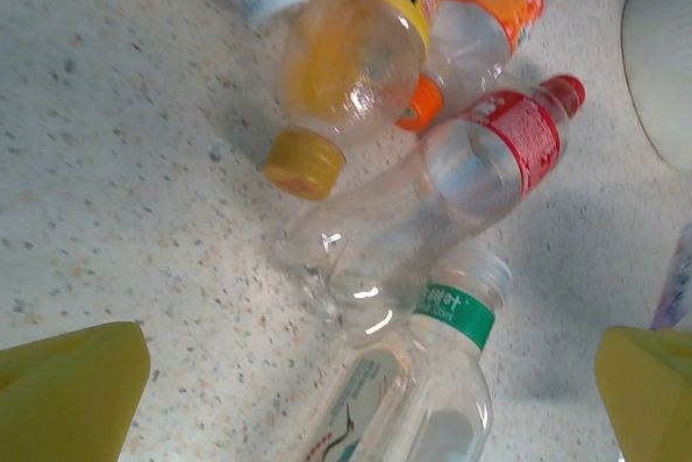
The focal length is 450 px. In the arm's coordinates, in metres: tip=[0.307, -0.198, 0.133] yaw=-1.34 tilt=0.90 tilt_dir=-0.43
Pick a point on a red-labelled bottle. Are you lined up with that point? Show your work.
Red-labelled bottle: at (480, 165)
Where the gripper would land if lowered vertically: (193, 308)
Offset right in the picture: about 0.111 m
Offset up in the picture: about 0.066 m
Picture right, in the arm's axes = (cos(yaw), sin(yaw)) = (cos(-1.34), sin(-1.34)) = (0.229, -0.973)
Picture up, in the arm's axes = (-sin(yaw), cos(yaw)) = (0.973, 0.229)
Move = offset right * picture right + offset up * picture up = 0.111 * (0.229, -0.973) + 0.066 * (0.973, 0.229) = (0.090, -0.093) m
Goal = tip + move = (0.307, -0.198) + (0.090, -0.093) = (0.397, -0.291) m
Length of the move = sqrt(0.090^2 + (-0.093)^2) = 0.129 m
Lined up (within 0.02 m)? 0.129 >= 0.02, so no
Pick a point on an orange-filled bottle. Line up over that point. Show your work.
Orange-filled bottle: at (358, 49)
Where the gripper would land if lowered vertically: (193, 308)
Offset right in the picture: about 0.039 m
Offset up in the picture: about 0.103 m
Picture right, in the arm's axes = (cos(yaw), sin(yaw)) = (cos(-1.34), sin(-1.34)) = (0.229, -0.973)
Picture up, in the arm's axes = (-sin(yaw), cos(yaw)) = (0.973, 0.229)
Move = offset right * picture right + offset up * picture up = 0.039 * (0.229, -0.973) + 0.103 * (0.973, 0.229) = (0.109, -0.014) m
Goal = tip + move = (0.307, -0.198) + (0.109, -0.014) = (0.416, -0.212) m
Length of the move = sqrt(0.109^2 + (-0.014)^2) = 0.110 m
Already lined up (within 0.02 m)? 0.110 >= 0.02, so no
